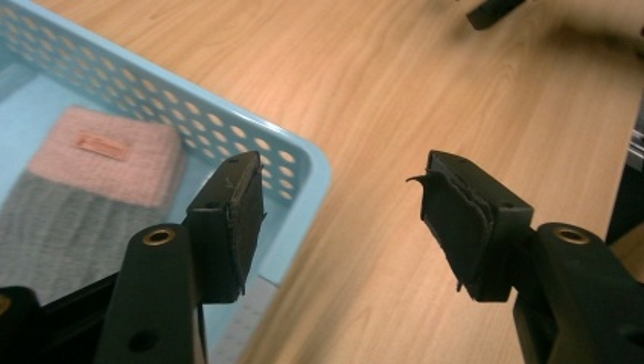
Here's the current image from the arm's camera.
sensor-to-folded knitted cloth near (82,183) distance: 20.9 centimeters
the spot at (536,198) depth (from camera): 25.3 centimeters
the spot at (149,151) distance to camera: 21.7 centimeters
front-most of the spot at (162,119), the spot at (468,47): The spot at (162,119)
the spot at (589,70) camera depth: 31.4 centimeters
